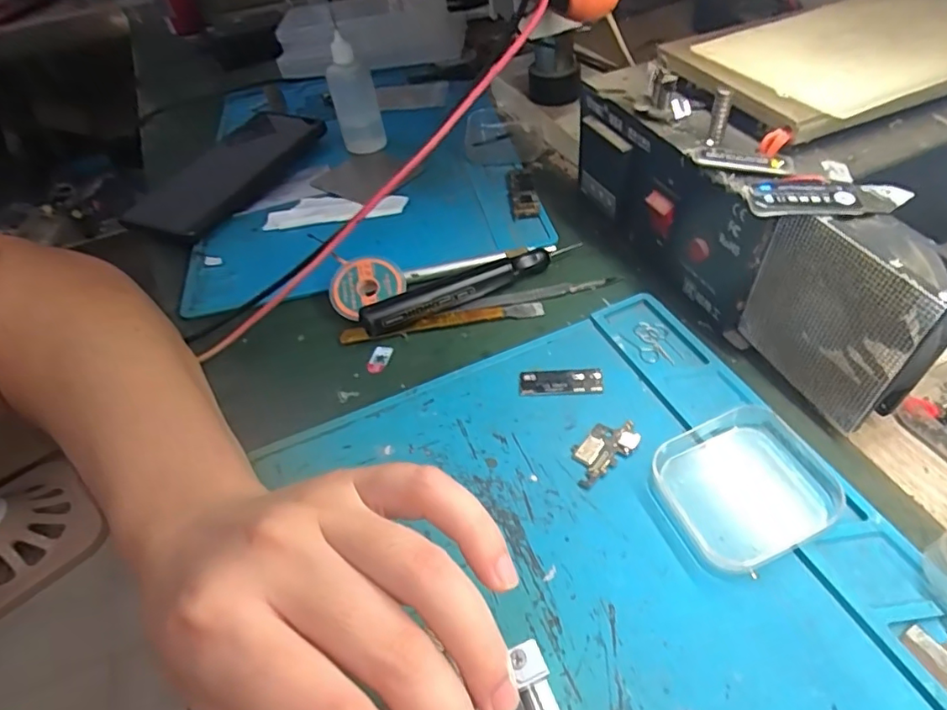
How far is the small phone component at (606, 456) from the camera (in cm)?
26.3
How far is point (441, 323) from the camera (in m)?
0.33
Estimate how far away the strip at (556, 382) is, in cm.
29.2
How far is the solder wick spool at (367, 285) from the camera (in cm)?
34.2
